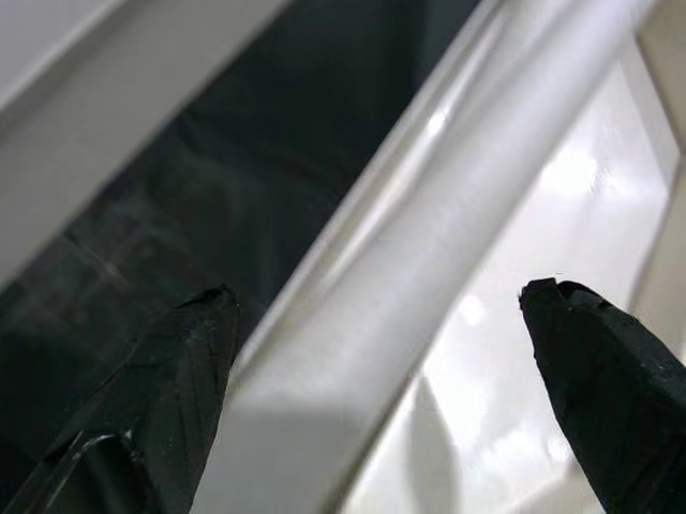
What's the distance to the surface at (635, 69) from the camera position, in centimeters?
24.7 cm

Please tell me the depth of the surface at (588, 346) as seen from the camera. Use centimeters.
7.6 cm

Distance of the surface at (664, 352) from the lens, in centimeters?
7.0 cm

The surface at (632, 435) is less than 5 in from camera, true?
yes

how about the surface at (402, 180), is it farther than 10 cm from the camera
yes

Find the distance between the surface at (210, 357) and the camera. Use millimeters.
80 mm

